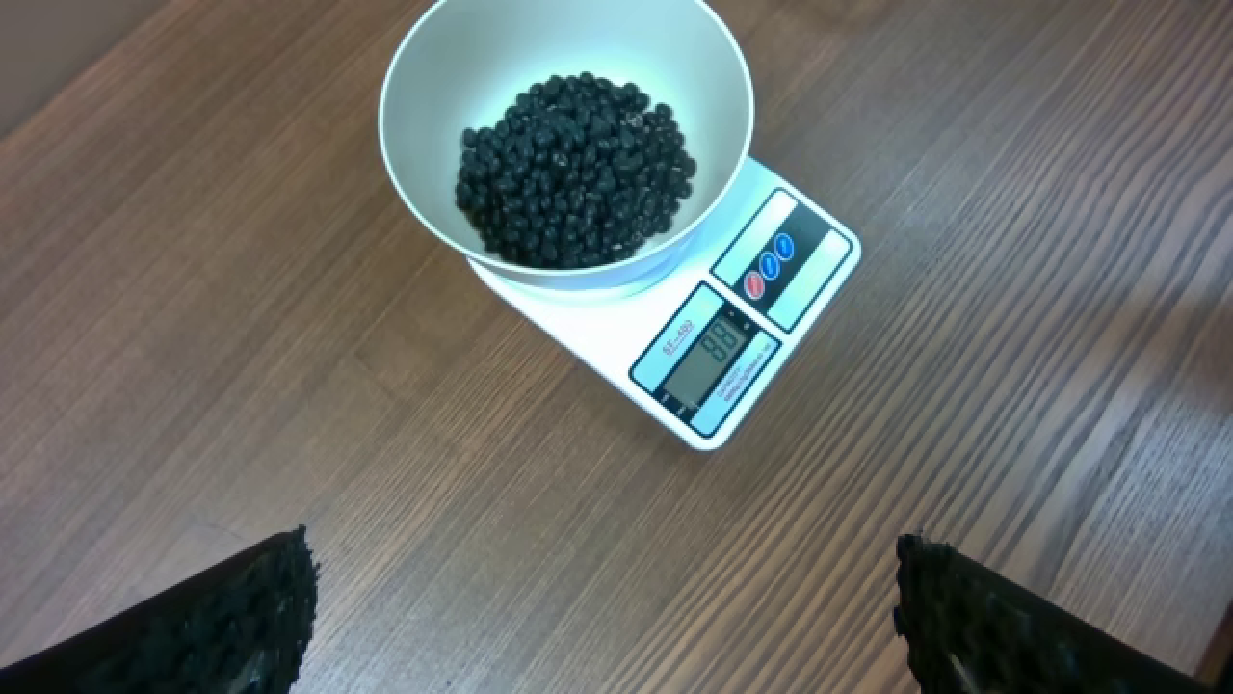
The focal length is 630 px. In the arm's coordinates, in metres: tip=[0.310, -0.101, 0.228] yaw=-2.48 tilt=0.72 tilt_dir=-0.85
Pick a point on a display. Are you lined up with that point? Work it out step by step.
Display: at (704, 365)
Where the gripper would land if lowered vertically: (639, 534)
Gap right in the image: about 0.035 m
Gap up in the image: about 0.087 m
Image right, in the arm's axes = (cos(yaw), sin(yaw)) = (cos(-2.48), sin(-2.48)) = (-0.789, -0.614)
Image up, in the arm's axes = (-sin(yaw), cos(yaw)) = (0.614, -0.789)
Move = gap right * image right + gap up * image up = 0.035 * (-0.789, -0.614) + 0.087 * (0.614, -0.789) = (0.026, -0.090) m
Target = tip + move = (0.310, -0.101) + (0.026, -0.090) = (0.336, -0.191) m
Length of the move = sqrt(0.026^2 + (-0.090)^2) = 0.094 m
Lined up (within 0.02 m)? 0.094 >= 0.02, so no
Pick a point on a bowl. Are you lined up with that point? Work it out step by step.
Bowl: at (486, 47)
Where the gripper would land if lowered vertically: (639, 534)
Gap right in the image: about -0.080 m
Gap up in the image: about 0.244 m
Image right, in the arm's axes = (cos(yaw), sin(yaw)) = (cos(-2.48), sin(-2.48)) = (-0.789, -0.614)
Image up, in the arm's axes = (-sin(yaw), cos(yaw)) = (0.614, -0.789)
Move = gap right * image right + gap up * image up = -0.080 * (-0.789, -0.614) + 0.244 * (0.614, -0.789) = (0.213, -0.143) m
Target = tip + move = (0.310, -0.101) + (0.213, -0.143) = (0.523, -0.244) m
Length of the move = sqrt(0.213^2 + (-0.143)^2) = 0.257 m
Lined up (within 0.02 m)? 0.257 >= 0.02, so no
